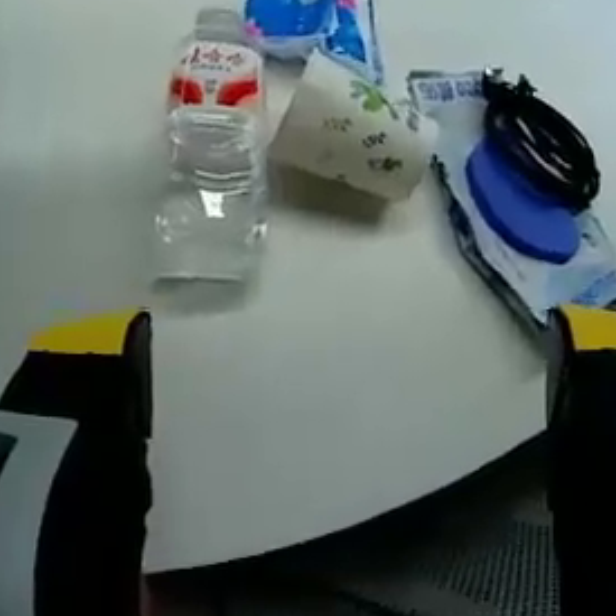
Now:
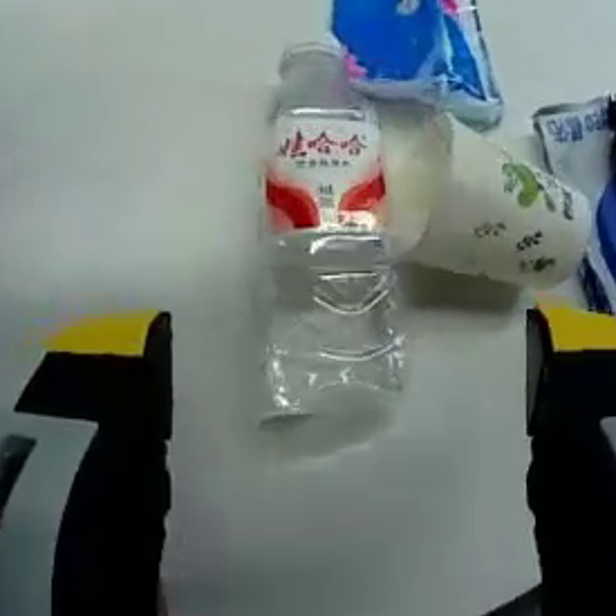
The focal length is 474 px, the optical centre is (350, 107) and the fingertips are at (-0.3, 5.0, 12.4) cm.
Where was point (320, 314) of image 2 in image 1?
[201, 191]
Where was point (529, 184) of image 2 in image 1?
[374, 97]
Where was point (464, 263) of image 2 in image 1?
[321, 157]
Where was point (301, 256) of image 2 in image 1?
[186, 135]
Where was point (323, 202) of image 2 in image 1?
[207, 90]
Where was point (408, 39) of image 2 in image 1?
[304, 18]
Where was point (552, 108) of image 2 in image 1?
[424, 73]
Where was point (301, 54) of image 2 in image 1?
[211, 13]
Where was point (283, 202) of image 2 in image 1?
[178, 92]
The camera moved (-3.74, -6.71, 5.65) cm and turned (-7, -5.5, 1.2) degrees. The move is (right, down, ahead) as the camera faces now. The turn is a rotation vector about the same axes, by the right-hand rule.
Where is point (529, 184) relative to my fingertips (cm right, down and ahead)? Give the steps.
Match in image 1: (374, 97)
Lens distortion: small
Corrected for the turn = (374, 97) rotated by (7, 5.5, -1.2) degrees = (420, 37)
Shift in y = 37 - 184 = -147 px
Pixels from centre = 37 - 107 = -70 px
Depth = (focal length × move down - pixels from centre × move ahead) / shift = (474 × (-6.71) - (-70) × 5.65) / (-147) = (-3180.54 - (-395.5)) / (-147) = -2785.04 / (-147) = 18.9 cm
Right of the camera ≈ 7.6 cm
Down from the camera ≈ 3.3 cm
Offset = (right, down, depth) - fingertips = (7.6, 3.3, 18.9) - (-0.3, 5.0, 12.4) = (7.9, -1.7, 6.5) cm
Would closing now pinch that exact spot? no
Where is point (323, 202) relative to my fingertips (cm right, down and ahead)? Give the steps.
Match in image 1: (207, 90)
Lens distortion: small
Corrected for the turn = (207, 90) rotated by (7, 5.5, -1.2) degrees = (253, 35)
Shift in y = 35 - 202 = -167 px
Pixels from centre = 35 - 107 = -72 px
Depth = (focal length × move down - pixels from centre × move ahead) / shift = (474 × (-6.71) - (-72) × 5.65) / (-167) = (-3180.54 - (-406.8)) / (-167) = -2773.74 / (-167) = 16.6 cm
Right of the camera = (x - centre x) × depth / focal length = (323 - 350) × 16.6 / 474 = -0.9 cm
Down from the camera = (y - centre y) × depth / focal length = (202 - 107) × 16.6 / 474 = 3.3 cm
Offset = (right, down, depth) - fingertips = (-0.9, 3.3, 16.6) - (-0.3, 5.0, 12.4) = (-0.6, -1.7, 4.2) cm
Would closing now pinch that exact spot? no
